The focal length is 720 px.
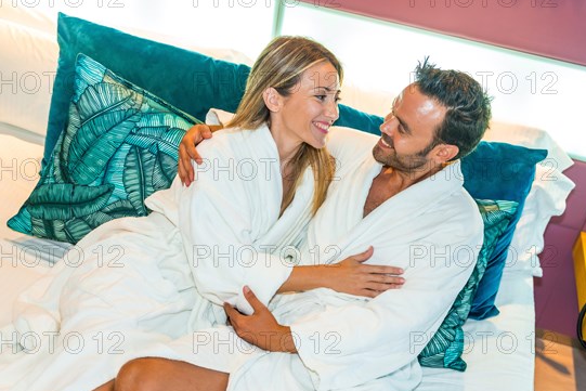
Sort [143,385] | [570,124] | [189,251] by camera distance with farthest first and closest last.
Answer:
[570,124] → [189,251] → [143,385]

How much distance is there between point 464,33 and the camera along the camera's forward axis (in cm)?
237

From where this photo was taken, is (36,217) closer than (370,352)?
No

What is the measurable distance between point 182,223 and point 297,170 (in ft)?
1.09

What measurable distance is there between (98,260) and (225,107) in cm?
66

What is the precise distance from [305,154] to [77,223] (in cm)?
68

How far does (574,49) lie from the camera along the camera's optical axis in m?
2.31

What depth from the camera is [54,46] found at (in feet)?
7.80

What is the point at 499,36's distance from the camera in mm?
2343

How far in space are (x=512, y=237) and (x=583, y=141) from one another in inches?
21.1

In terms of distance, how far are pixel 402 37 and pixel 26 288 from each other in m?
1.44

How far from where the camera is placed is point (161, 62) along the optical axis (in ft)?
7.13

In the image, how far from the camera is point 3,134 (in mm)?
2453

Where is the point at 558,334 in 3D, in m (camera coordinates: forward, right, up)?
(2.74, 1.02, -0.53)

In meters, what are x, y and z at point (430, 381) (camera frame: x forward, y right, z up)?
(1.80, 0.35, -0.47)

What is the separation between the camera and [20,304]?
1.71m

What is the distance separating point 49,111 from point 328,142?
95cm

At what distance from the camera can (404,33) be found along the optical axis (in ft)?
7.98

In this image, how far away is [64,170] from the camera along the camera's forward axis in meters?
2.03

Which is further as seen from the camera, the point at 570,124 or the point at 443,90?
the point at 570,124

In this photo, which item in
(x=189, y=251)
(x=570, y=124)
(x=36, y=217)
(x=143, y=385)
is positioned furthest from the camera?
(x=570, y=124)

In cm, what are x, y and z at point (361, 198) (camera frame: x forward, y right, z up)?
(184, 18, -1)

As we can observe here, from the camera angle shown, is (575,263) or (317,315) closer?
(317,315)
